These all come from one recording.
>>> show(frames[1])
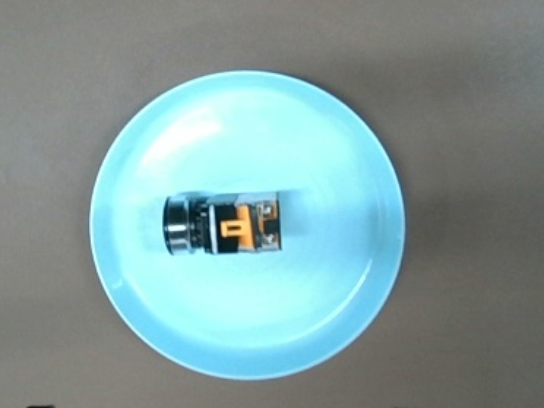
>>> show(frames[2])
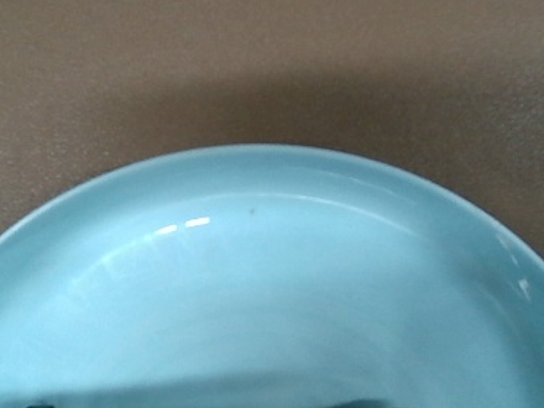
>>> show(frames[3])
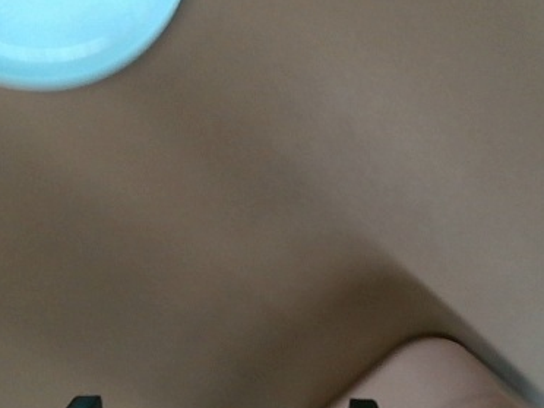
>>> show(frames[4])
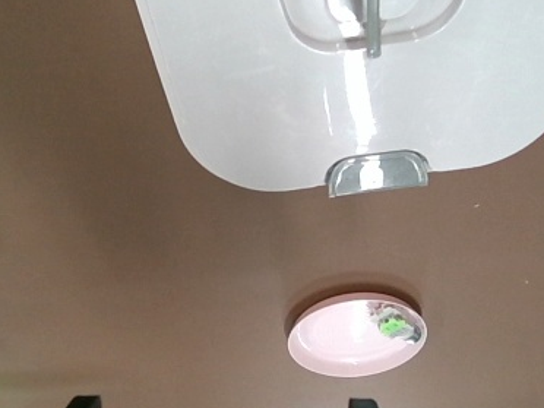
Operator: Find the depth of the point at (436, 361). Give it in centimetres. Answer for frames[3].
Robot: 46.8
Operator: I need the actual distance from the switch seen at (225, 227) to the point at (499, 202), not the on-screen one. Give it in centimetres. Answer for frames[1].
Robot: 16.9
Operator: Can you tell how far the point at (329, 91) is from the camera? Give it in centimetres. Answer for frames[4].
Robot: 32.3
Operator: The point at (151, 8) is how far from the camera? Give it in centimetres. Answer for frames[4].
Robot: 28.6
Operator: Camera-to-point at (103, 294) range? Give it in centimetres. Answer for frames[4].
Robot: 68.8
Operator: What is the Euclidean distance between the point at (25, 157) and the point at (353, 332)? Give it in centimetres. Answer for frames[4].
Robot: 45.7
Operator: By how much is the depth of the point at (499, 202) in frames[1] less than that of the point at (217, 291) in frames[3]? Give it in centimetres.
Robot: 9.8
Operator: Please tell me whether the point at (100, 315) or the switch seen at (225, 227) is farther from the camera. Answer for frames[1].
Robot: point at (100, 315)
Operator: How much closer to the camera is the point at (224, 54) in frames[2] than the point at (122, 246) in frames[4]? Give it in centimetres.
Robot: 48.6
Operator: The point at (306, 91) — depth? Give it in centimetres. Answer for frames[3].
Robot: 39.5
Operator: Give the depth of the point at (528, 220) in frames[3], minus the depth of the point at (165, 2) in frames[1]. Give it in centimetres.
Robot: 15.3
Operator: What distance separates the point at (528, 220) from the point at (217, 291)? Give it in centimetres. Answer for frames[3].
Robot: 26.9
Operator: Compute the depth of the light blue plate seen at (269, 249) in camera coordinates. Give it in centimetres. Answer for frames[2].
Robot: 14.0
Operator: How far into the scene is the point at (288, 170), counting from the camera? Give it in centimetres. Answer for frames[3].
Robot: 41.7
